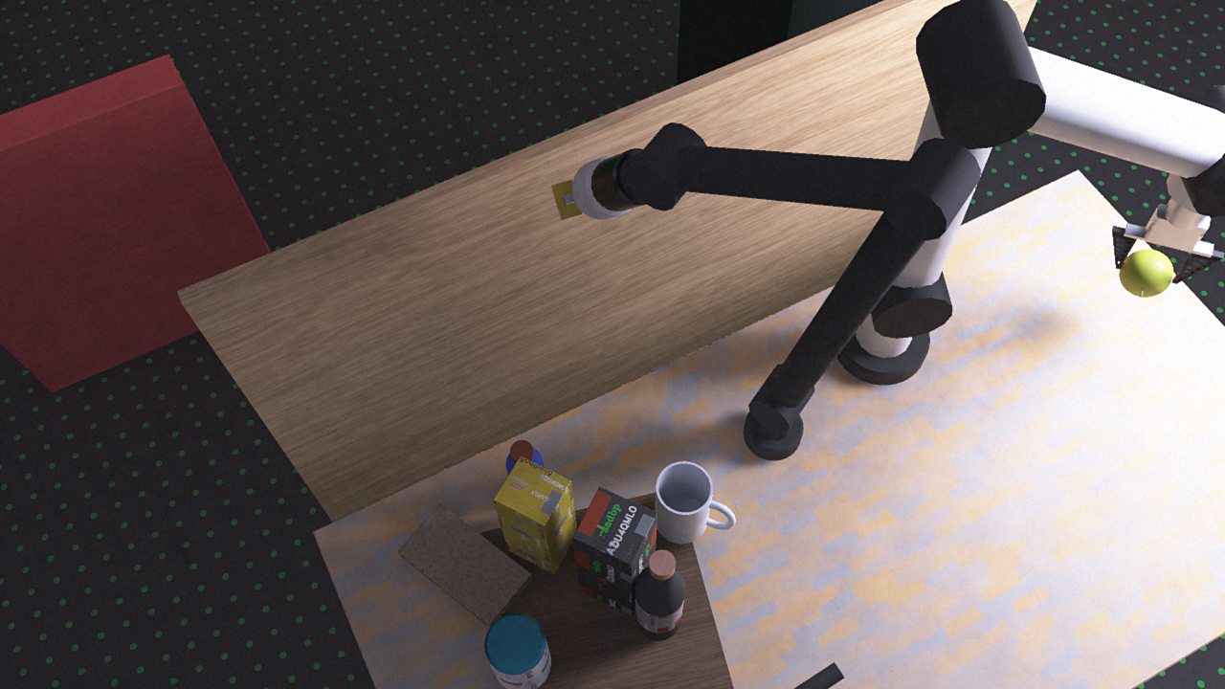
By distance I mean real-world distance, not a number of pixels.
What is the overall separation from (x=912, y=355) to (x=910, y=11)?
19.57 inches

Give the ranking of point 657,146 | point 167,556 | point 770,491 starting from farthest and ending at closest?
point 167,556 > point 770,491 > point 657,146

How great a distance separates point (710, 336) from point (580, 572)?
857mm

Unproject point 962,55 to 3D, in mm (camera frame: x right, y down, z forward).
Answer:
(347, -287, 1079)

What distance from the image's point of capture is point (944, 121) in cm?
109.5

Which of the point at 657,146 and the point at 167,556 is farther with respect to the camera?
the point at 167,556

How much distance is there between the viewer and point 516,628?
1.314m

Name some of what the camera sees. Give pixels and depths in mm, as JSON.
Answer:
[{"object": "mug", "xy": [686, 496], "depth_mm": 1506}, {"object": "can", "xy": [518, 652], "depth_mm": 1300}]

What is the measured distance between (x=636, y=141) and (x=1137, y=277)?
28.03 inches

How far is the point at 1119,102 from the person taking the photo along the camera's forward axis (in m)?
1.151

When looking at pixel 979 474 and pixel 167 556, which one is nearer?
pixel 979 474

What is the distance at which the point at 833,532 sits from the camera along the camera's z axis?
1.482m

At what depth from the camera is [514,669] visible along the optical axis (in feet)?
4.232

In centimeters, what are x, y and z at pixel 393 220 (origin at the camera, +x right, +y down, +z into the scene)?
(-28.0, -15.8, 139.2)

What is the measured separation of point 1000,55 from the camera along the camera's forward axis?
3.494 ft

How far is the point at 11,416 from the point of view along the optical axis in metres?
2.604

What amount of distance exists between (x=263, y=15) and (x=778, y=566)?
253.1 centimetres

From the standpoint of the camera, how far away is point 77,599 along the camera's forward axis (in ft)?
7.818
